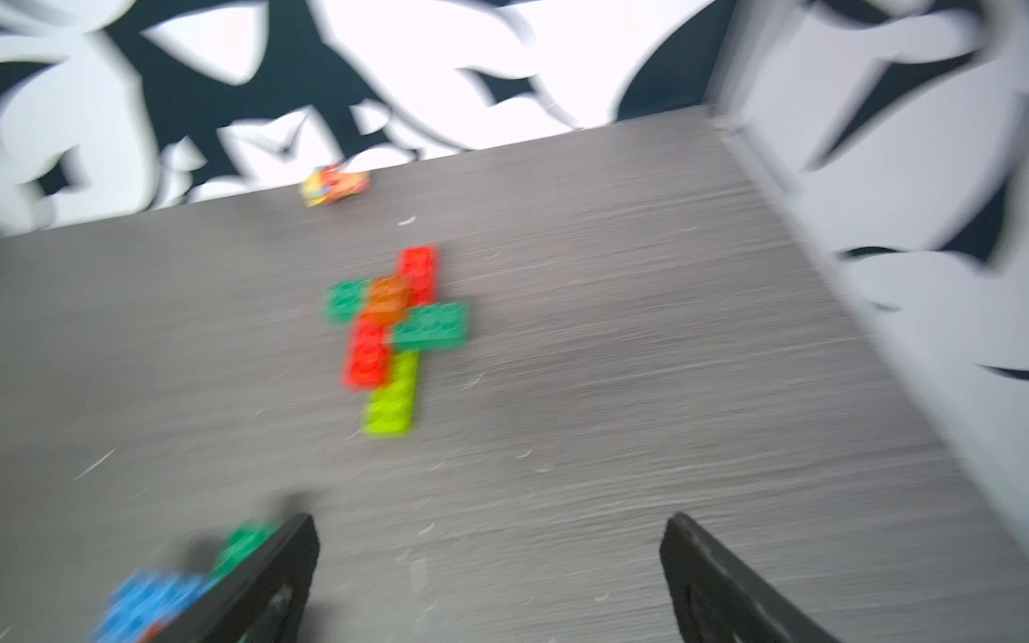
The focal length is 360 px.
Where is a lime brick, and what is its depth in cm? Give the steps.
Position in the image: (391, 400)
Edge pixels: (374, 390), (414, 396)
Size in the image = sqrt((414 - 374)**2 + (396 - 390)**2) = 40 px
True size ~ 3.3 cm
Distance = focal length * true size / size in the image = 360 * 3.3 / 40 = 29.7 cm
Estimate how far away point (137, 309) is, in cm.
41.7
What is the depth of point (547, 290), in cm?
35.8
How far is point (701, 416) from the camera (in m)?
0.279
